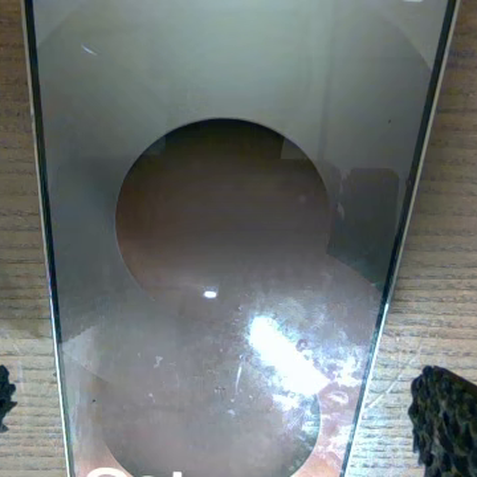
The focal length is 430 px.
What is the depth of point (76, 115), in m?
0.085
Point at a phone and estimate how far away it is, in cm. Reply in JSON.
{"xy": [232, 111], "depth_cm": 8.4}
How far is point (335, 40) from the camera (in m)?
0.080
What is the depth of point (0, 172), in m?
0.097
